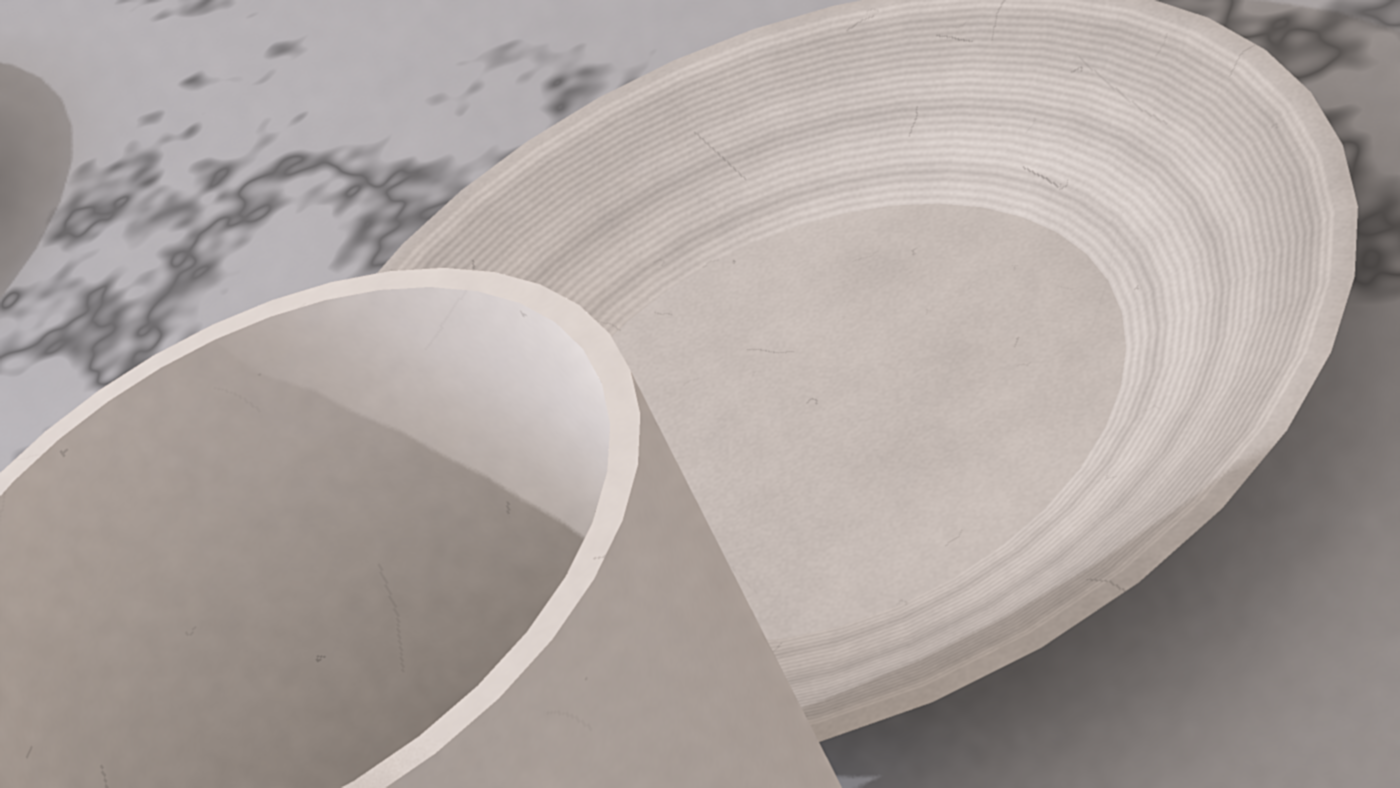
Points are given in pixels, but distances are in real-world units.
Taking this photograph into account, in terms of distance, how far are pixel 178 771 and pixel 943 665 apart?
0.318ft

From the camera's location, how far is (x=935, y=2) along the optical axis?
1.438ft

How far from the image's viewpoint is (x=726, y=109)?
447mm

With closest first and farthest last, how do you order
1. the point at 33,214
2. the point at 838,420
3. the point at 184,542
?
the point at 184,542 → the point at 838,420 → the point at 33,214

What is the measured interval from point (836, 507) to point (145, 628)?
125 mm

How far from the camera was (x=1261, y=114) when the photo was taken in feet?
1.26

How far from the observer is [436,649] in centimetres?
30.3

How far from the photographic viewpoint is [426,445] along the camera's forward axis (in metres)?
0.28

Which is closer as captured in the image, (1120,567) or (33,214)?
(1120,567)

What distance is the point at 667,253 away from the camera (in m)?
0.44

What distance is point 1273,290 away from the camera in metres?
0.36

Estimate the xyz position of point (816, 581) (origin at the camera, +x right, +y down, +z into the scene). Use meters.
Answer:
(0.017, 0.027, 0.367)

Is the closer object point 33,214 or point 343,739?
point 343,739

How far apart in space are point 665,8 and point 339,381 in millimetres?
252

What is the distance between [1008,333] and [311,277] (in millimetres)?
155

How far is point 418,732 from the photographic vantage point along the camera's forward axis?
309 millimetres

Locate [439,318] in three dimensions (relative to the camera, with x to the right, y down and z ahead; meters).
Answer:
(-0.027, -0.008, 0.268)
